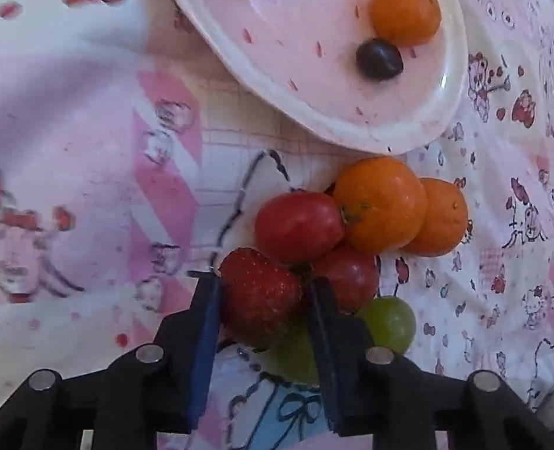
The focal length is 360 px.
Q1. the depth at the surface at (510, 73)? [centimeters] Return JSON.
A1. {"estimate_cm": 23.4}

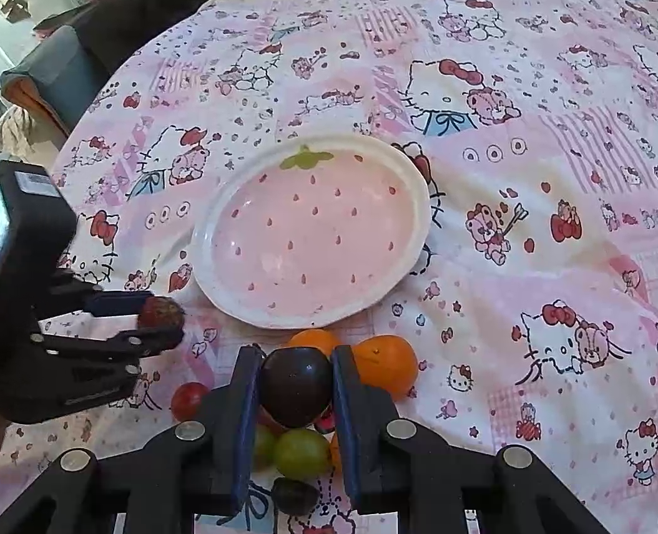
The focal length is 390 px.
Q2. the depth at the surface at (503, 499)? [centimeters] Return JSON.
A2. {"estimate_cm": 5.8}

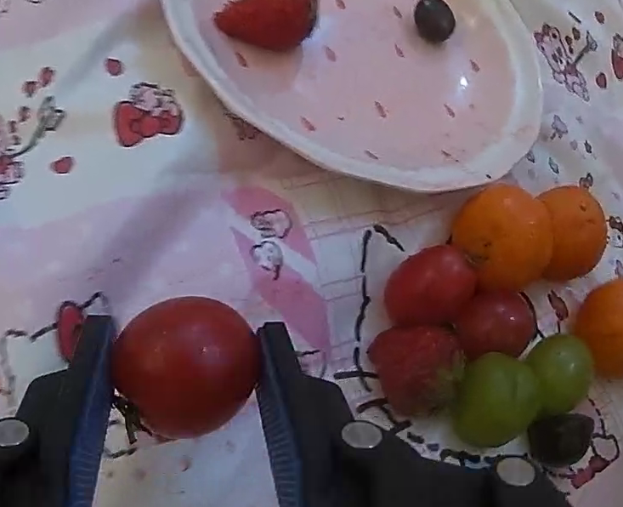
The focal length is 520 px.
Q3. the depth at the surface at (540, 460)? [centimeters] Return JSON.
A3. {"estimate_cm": 17.9}

